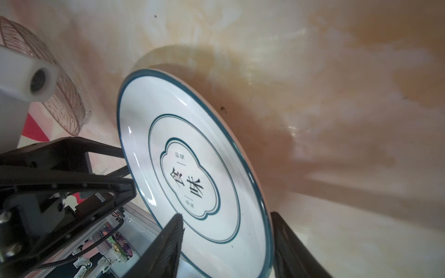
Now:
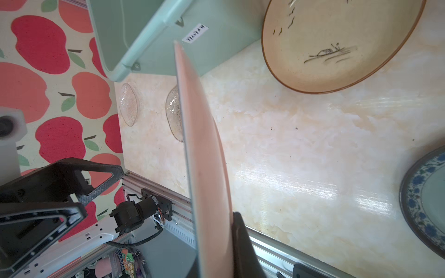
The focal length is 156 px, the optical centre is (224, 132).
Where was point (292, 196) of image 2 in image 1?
hidden
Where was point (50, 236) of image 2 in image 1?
moved
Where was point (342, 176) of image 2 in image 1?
[334, 220]
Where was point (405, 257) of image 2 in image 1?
out of view
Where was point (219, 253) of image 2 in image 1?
moved
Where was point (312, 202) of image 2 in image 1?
hidden
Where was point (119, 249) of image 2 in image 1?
[103, 229]
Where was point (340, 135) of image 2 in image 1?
[338, 127]
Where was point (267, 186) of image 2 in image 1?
hidden
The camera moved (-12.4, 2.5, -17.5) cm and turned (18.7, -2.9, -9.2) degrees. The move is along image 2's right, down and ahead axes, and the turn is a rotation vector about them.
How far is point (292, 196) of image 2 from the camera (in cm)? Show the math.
Same point in image 1: hidden, so can't triangulate
Depth by eye ≈ 29.6 cm
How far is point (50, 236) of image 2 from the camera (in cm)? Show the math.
Same point in image 1: it moved, so can't triangulate
Depth by eye ≈ 13.8 cm
